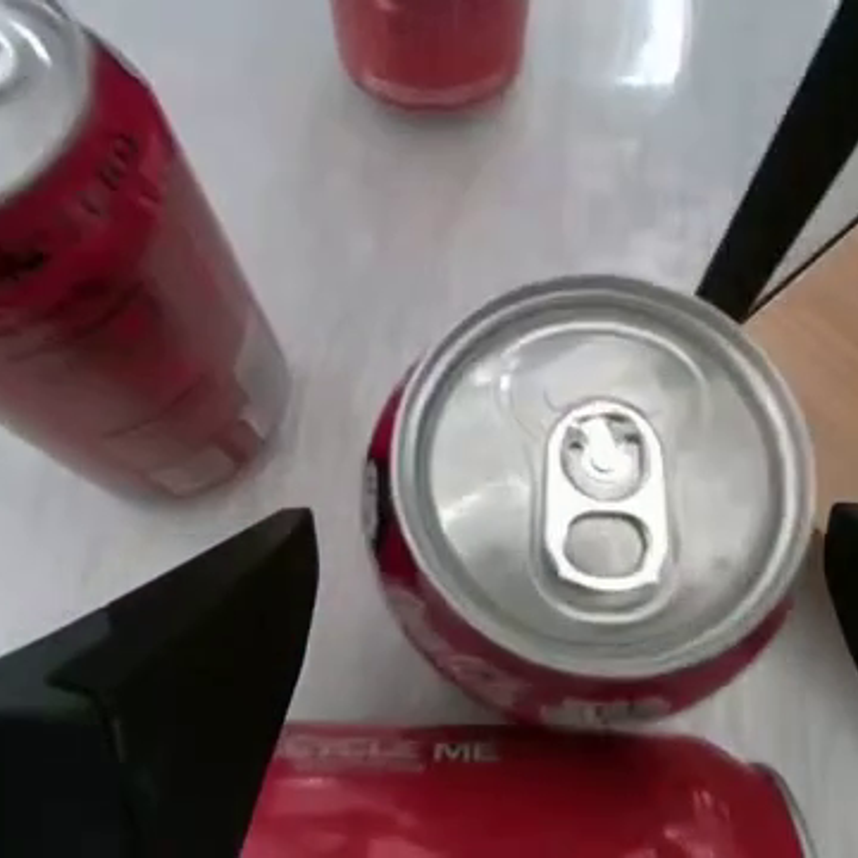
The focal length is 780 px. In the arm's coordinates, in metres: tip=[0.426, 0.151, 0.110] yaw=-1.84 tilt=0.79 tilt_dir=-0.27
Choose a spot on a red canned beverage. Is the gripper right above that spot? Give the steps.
Red canned beverage: pixel (587, 487)
Spot straight below the gripper: (571, 559)
Error right in the picture ≈ 0.001 m
Error up in the picture ≈ 0.005 m
Picture right, in the arm's axes = (cos(yaw), sin(yaw)) = (cos(-1.84), sin(-1.84)) = (-0.266, -0.964)
Picture up, in the arm's axes = (-sin(yaw), cos(yaw)) = (0.964, -0.266)
Move = error right · picture right + error up · picture up = 0.001 · (-0.266, -0.964) + 0.005 · (0.964, -0.266) = (0.005, -0.002) m
Goal = tip + move = (0.426, 0.151) + (0.005, -0.002) = (0.431, 0.149) m
Distance to move = √(0.005² + (-0.002)²) = 0.005 m
Lined up (within 0.02 m)? 0.005 < 0.02, so yes
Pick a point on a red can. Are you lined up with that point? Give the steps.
Red can: pixel (525, 799)
Spot straight below the gripper: (571, 559)
Error right in the picture ≈ -0.006 m
Error up in the picture ≈ -0.032 m
Picture right, in the arm's axes = (cos(yaw), sin(yaw)) = (cos(-1.84), sin(-1.84)) = (-0.266, -0.964)
Picture up, in the arm's axes = (-sin(yaw), cos(yaw)) = (0.964, -0.266)
Move = error right · picture right + error up · picture up = -0.006 · (-0.266, -0.964) + (-0.032) · (0.964, -0.266) = (-0.029, 0.014) m
Goal = tip + move = (0.426, 0.151) + (-0.029, 0.014) = (0.397, 0.165) m
Distance to move = √((-0.029)² + 0.014²) = 0.032 m
Lined up (within 0.02 m)? 0.032 ≥ 0.02, so no
